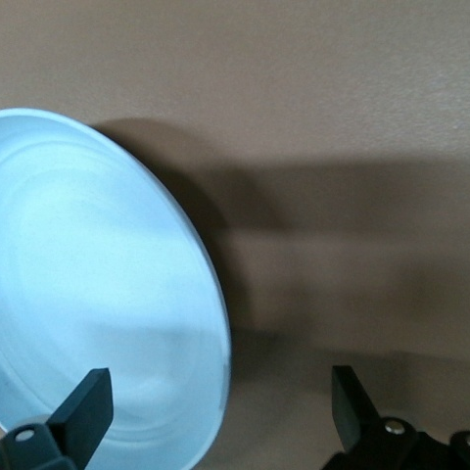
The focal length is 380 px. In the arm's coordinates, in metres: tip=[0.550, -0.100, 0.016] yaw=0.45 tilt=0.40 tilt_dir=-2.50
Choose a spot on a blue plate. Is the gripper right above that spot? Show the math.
Blue plate: at (68, 285)
Where the gripper would land: (222, 374)
Offset right in the picture: about -0.104 m
Offset up in the picture: about 0.024 m
Picture right, in the arm's axes = (cos(yaw), sin(yaw)) = (cos(0.45), sin(0.45)) = (0.900, 0.435)
Picture up, in the arm's axes = (-sin(yaw), cos(yaw)) = (-0.435, 0.900)
Move = offset right * picture right + offset up * picture up = -0.104 * (0.900, 0.435) + 0.024 * (-0.435, 0.900) = (-0.104, -0.024) m
Target = tip + move = (0.550, -0.100) + (-0.104, -0.024) = (0.446, -0.124) m
Length of the move = sqrt((-0.104)^2 + (-0.024)^2) = 0.107 m
Lined up (within 0.02 m)? 0.107 >= 0.02, so no
